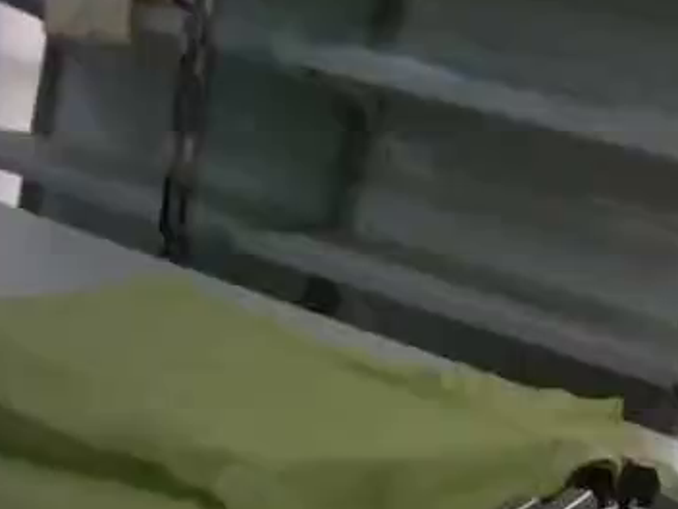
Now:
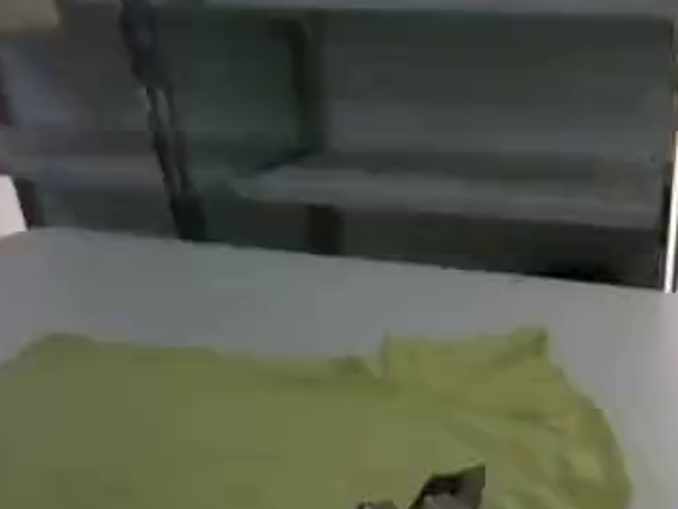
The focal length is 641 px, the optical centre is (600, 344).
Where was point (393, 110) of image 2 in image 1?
[427, 211]
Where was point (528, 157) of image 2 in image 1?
[551, 289]
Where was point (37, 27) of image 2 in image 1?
[111, 42]
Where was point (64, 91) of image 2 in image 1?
[111, 118]
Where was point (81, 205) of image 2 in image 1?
[78, 226]
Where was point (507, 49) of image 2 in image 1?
[559, 180]
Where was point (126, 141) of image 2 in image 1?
[148, 174]
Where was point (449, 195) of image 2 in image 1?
[458, 300]
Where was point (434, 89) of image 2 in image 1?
[474, 201]
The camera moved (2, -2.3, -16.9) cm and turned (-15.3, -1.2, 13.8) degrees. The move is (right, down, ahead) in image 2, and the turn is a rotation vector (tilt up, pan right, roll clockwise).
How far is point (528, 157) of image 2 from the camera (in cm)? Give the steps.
Match in image 1: (551, 289)
Lens distortion: small
Without the rotation = (551, 289) rotated by (15.3, 1.2, -13.8) degrees = (528, 123)
Parallax in y = 123 − 157 = -34 px
Pixels from centre = 123 − 344 = -221 px
Depth = (focal length × move down − pixels from centre × move ahead) / parallax = (641 × (-2.3) − (-221) × (-16.9)) / (-34) = (-1474.3 − 3734.9) / (-34) = -5209.2 / (-34) = 153.2 cm
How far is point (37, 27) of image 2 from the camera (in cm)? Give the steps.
Match in image 1: (111, 42)
Lens distortion: too large to triangulate
Estimated depth ≈ 125.0 cm
